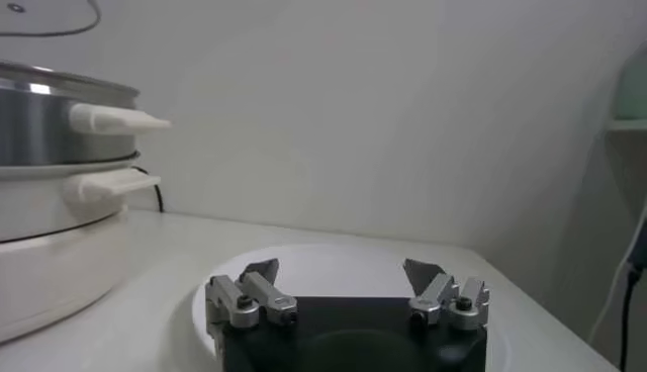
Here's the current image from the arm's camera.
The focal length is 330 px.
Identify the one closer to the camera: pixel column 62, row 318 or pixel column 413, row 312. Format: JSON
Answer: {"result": "pixel column 413, row 312"}
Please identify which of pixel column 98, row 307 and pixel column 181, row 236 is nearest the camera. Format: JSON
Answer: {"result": "pixel column 98, row 307"}
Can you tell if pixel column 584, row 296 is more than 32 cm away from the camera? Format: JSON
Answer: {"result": true}
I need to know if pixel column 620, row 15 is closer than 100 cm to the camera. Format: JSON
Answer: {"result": true}
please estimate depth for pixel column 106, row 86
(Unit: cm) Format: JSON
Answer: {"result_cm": 29.8}
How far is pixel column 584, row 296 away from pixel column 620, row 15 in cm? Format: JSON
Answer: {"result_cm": 56.7}
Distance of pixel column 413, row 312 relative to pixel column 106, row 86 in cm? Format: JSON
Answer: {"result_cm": 31.9}
